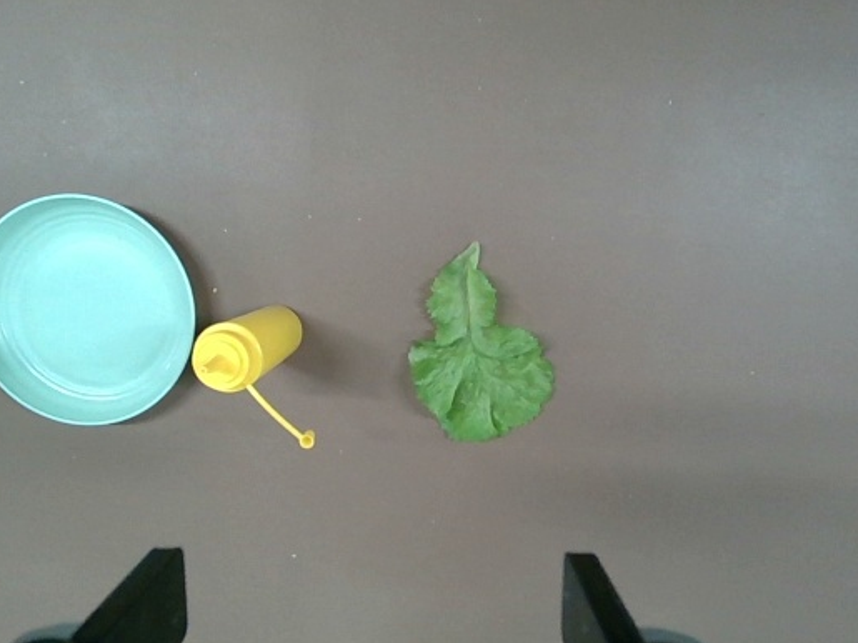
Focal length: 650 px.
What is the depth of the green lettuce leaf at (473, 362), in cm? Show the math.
True size ≈ 14.1 cm
Edges: (429, 291), (514, 427)
Apparent size = sqrt((514 - 429)^2 + (427 - 291)^2) = 160 px
Depth = focal length * true size / apparent size = 650 * 14.1 / 160 = 57.3 cm
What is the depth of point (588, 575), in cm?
13.3
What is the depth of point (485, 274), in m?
0.558
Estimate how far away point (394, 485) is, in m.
0.589
